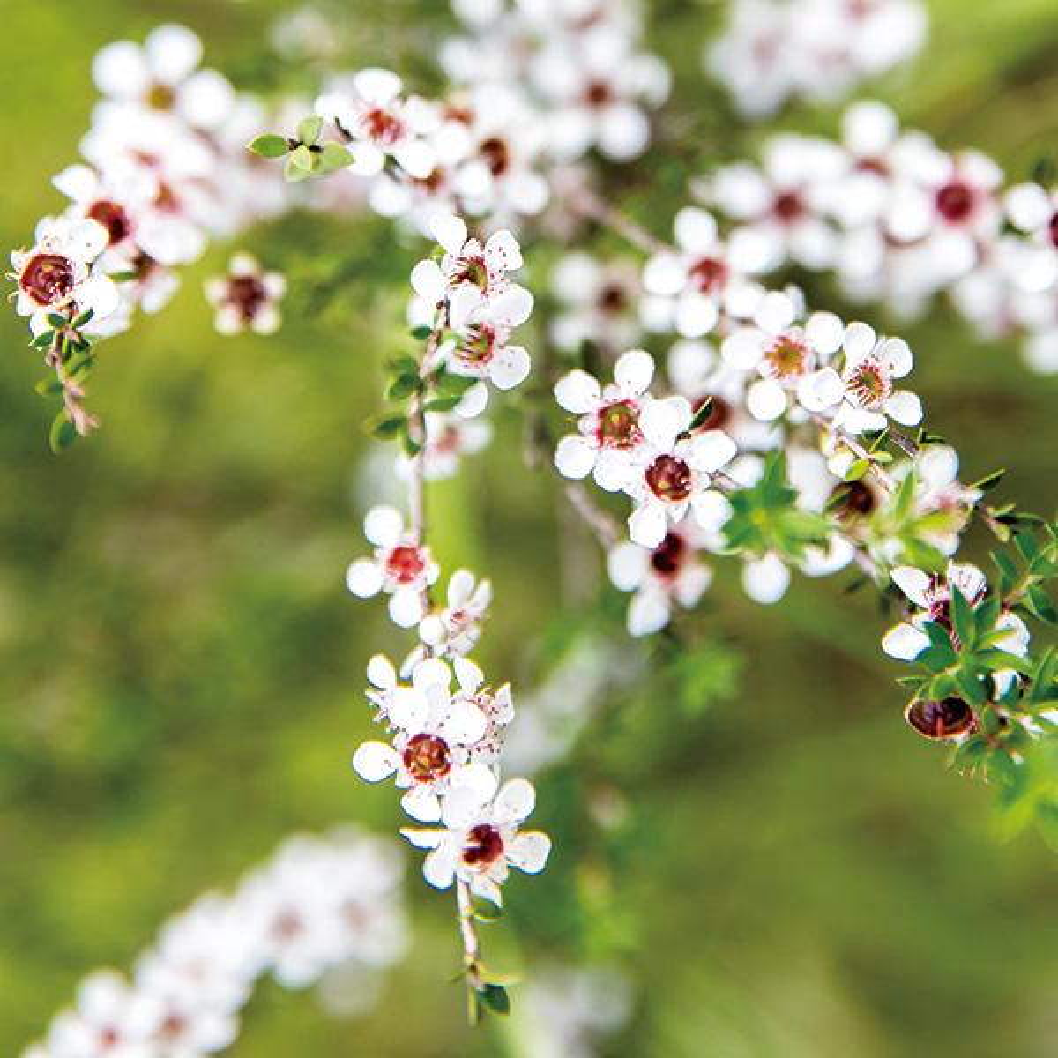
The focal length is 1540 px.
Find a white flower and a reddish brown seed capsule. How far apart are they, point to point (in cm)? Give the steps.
White flower: pixel (484, 840), depth ≈ 14.9 cm
Reddish brown seed capsule: pixel (942, 718), depth ≈ 14.6 cm
Gap in the image plane ≈ 4.5 cm
Depth gap = 14.9 - 14.6 = 0.3 cm
Total distance = √(gap in the image plane² + depth gap²) = √(4.5² + 0.3²) = 4.5 cm
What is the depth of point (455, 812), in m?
0.142
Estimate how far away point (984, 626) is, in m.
0.139
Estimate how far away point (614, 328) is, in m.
0.195
